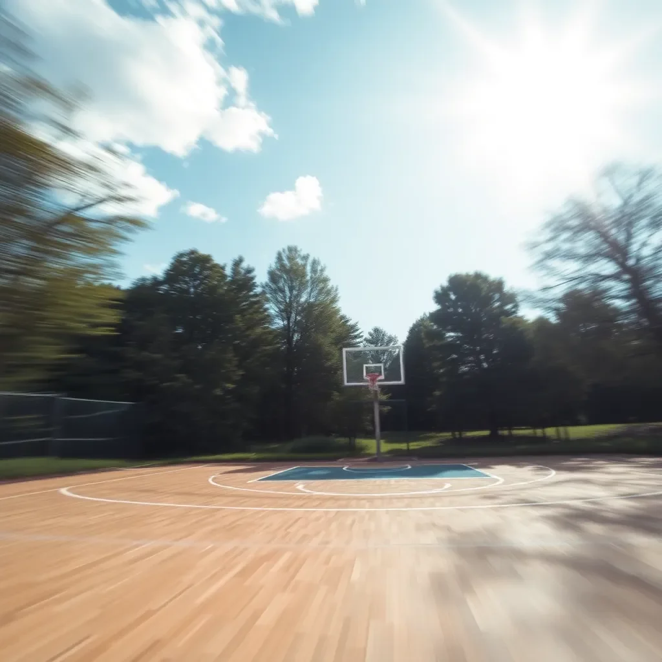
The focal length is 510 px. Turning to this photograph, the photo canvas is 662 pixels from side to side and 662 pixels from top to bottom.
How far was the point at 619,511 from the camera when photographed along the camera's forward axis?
6.19 m

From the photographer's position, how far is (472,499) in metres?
7.73

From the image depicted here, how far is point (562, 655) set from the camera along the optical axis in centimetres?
244

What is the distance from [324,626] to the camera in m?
2.90

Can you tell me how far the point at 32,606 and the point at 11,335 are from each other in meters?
1.98

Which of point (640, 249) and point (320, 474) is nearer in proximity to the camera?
point (320, 474)

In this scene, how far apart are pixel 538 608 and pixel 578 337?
1705 cm

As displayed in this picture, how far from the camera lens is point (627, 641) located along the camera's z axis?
2.58 m

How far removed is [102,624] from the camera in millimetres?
3025

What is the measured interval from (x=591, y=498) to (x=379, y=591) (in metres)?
5.15

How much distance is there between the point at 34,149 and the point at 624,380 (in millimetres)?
21772

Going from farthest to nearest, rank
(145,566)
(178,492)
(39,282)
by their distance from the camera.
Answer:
(178,492) → (145,566) → (39,282)

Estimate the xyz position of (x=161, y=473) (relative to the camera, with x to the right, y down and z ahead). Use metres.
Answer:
(-4.75, 4.01, 14.23)

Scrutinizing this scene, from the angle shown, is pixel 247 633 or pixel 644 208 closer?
pixel 247 633

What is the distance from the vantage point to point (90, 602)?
3.42 metres

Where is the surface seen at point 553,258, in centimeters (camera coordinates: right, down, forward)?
(811, -265, 1848)

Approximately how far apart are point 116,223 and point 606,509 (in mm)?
6461

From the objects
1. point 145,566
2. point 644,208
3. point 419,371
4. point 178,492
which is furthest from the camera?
point 419,371

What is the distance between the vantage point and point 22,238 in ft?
8.69

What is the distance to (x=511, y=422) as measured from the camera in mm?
23391

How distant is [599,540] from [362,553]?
221 centimetres

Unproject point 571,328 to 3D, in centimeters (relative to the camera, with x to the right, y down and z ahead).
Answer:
(866, -10, 1827)

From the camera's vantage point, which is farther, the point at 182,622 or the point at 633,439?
the point at 633,439
